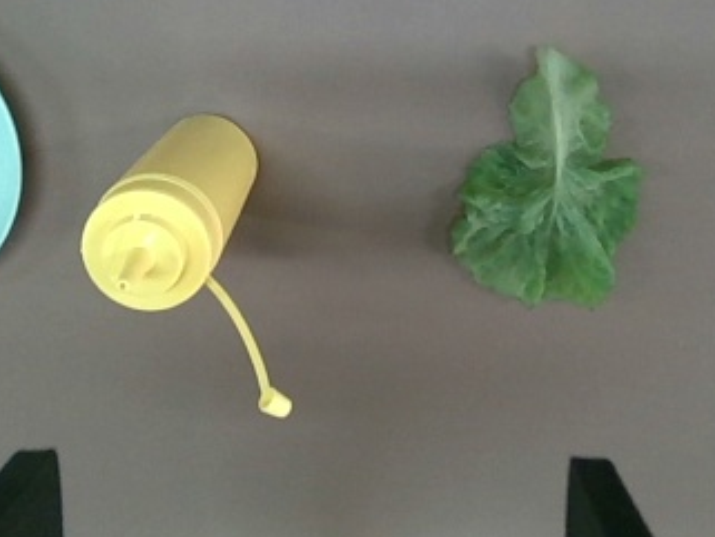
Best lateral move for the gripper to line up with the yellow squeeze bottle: left.
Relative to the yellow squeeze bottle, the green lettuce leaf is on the right in the image.
